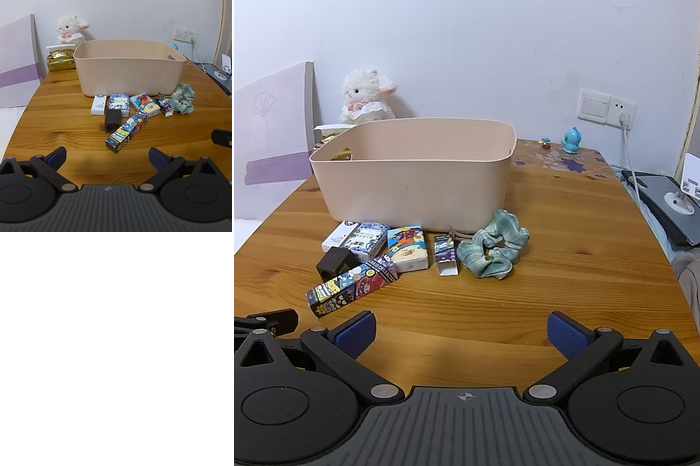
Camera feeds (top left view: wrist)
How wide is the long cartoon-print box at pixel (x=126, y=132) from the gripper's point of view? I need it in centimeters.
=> About 3.3 centimeters.
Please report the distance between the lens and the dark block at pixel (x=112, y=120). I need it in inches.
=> About 10.2 inches.
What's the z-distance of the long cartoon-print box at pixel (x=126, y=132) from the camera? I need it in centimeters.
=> About 24.8 centimeters.
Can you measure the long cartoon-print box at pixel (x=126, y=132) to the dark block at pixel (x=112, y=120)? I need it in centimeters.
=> About 3.7 centimeters.
